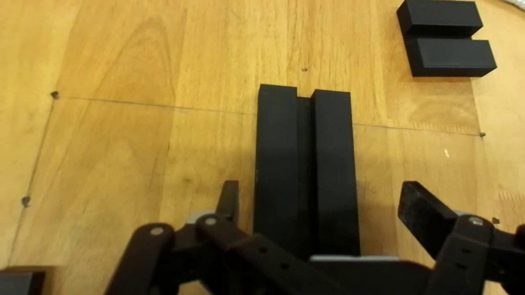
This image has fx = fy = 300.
**A point one quarter of the way from the grooved black bar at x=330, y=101 toward the short black block at x=441, y=57 lies on which side of the grooved black bar, left or right?
A: right
B: left**
A

**Suppose a sheet of paper hides the photo's left half. Would most of the short black block at x=441, y=57 be hidden?
A: no
B: yes**
A

